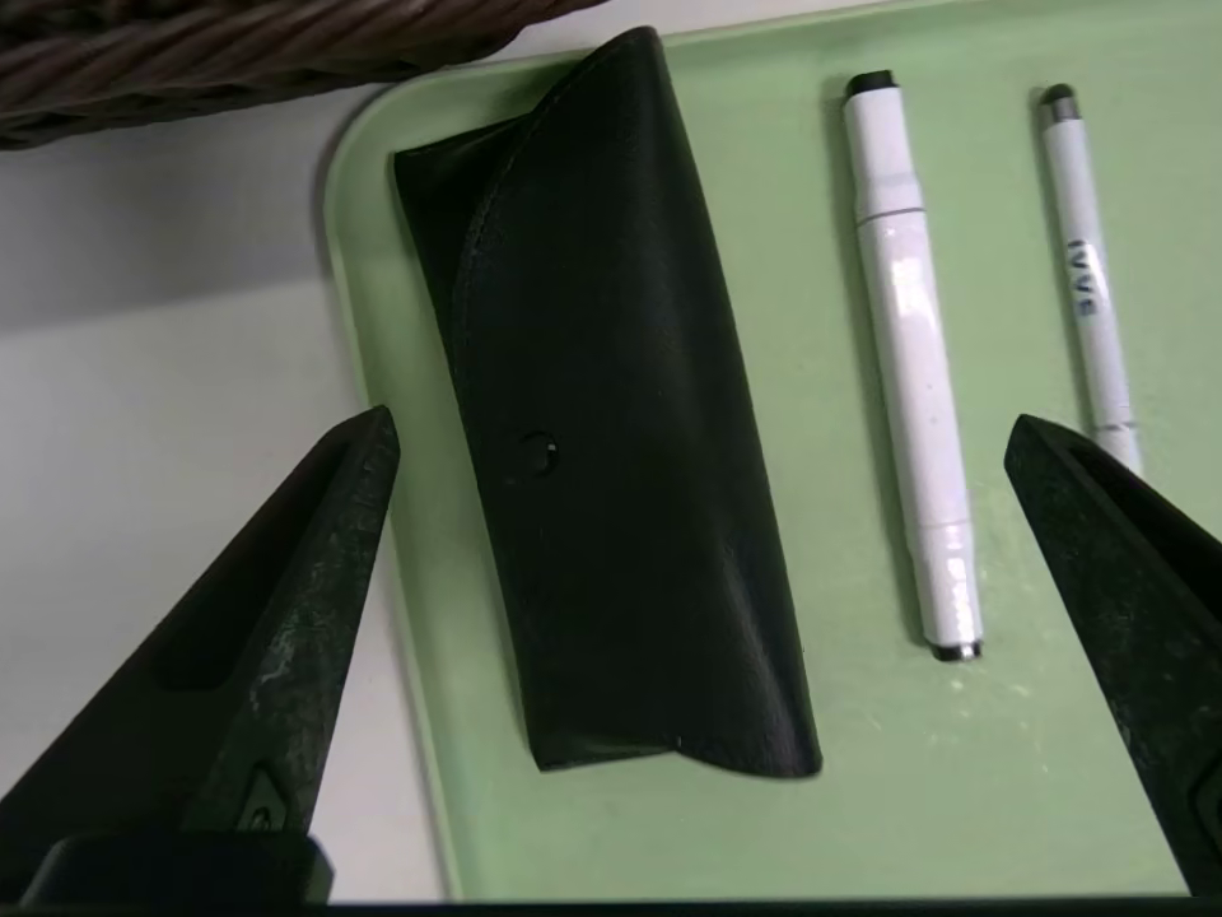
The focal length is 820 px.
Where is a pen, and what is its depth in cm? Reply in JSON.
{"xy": [1085, 269], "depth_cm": 21.7}
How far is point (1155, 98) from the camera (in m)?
0.22
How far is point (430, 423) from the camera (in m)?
0.21
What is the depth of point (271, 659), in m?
0.08
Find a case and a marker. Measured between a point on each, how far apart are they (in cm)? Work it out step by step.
Case: at (602, 419), depth ≈ 18.0 cm
Marker: at (908, 355), depth ≈ 20.9 cm
Offset across the image ≈ 7.9 cm
Depth offset = 20.9 - 18.0 = 2.9 cm
Distance = sqrt(offset across the image^2 + depth offset^2) = sqrt(7.9^2 + 2.9^2) = 8.4 cm
